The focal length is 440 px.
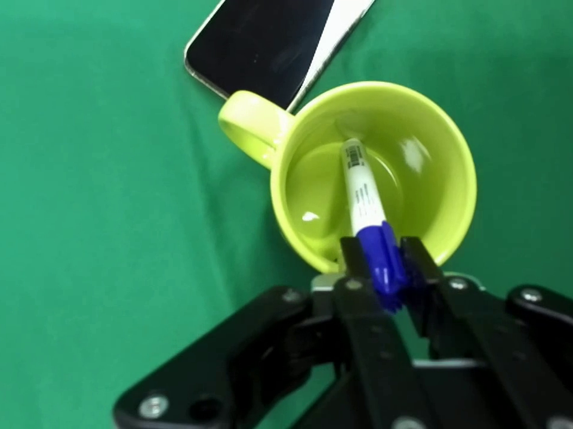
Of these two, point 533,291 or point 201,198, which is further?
point 201,198

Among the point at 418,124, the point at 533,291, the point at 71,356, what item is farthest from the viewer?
the point at 71,356

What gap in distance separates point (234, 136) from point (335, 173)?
6.8 centimetres

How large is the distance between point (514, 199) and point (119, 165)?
0.810ft

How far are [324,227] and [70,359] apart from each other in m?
0.168

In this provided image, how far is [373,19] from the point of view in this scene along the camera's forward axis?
278mm

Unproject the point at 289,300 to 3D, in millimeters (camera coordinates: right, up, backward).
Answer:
(1, -23, -118)

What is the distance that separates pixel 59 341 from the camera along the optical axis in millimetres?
262

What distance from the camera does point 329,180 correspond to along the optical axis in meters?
0.260

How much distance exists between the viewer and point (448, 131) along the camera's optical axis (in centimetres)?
17.5

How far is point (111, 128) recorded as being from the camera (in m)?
0.270

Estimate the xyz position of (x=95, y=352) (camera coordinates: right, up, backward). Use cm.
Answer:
(-11.2, -8.1, -26.3)

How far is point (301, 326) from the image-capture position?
0.385ft

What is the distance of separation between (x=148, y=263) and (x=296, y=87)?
140 millimetres

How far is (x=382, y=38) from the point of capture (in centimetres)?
27.8

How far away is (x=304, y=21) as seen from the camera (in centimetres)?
27.1

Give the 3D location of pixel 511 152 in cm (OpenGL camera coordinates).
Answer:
(14.4, 4.0, -27.6)

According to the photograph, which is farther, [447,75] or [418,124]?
[447,75]

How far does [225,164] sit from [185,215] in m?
0.039

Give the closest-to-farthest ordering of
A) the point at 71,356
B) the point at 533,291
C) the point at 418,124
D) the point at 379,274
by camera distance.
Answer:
the point at 533,291, the point at 379,274, the point at 418,124, the point at 71,356

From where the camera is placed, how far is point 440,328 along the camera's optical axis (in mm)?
126

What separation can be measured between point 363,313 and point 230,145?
0.613 ft
